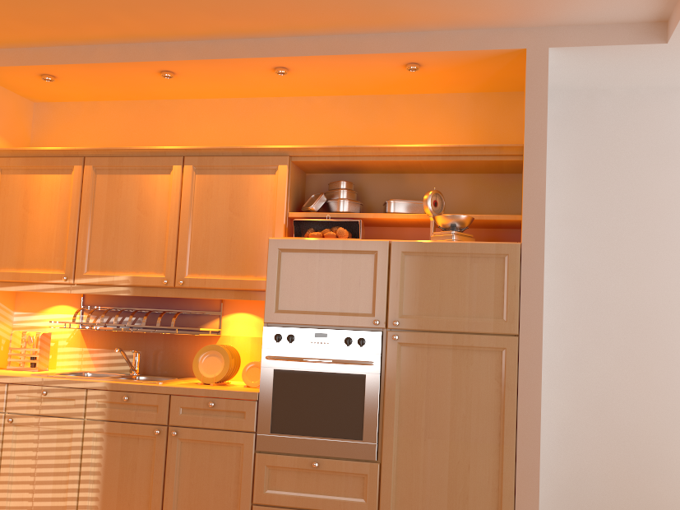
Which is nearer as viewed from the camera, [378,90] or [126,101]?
[378,90]

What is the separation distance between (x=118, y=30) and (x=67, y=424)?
6.49ft

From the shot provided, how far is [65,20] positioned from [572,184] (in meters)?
2.68

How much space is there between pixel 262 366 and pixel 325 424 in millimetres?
405

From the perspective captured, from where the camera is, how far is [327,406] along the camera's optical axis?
3380 millimetres

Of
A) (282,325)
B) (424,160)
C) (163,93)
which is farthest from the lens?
(163,93)

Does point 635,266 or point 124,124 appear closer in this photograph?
point 635,266

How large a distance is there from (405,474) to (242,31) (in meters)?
2.24

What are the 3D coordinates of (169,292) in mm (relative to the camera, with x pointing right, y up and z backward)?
(-915, -202, -3945)

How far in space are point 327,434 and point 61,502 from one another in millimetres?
1407

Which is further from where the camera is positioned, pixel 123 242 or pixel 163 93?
pixel 163 93

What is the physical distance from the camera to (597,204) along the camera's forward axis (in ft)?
12.4

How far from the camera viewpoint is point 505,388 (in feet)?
10.5

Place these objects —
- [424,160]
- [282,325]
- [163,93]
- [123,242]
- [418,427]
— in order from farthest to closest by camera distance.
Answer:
[163,93], [123,242], [424,160], [282,325], [418,427]

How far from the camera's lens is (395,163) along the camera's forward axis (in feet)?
12.5

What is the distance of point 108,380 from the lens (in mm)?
3712

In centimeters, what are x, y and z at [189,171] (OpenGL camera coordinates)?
(-81, 45, -397)

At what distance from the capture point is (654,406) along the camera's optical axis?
360 centimetres

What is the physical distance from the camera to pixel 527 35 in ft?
11.0

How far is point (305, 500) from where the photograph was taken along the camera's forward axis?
3348mm

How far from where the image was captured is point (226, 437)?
3469mm

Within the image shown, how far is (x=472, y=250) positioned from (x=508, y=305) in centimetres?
30

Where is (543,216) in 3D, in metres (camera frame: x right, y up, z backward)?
(0.91, 0.17, -3.25)
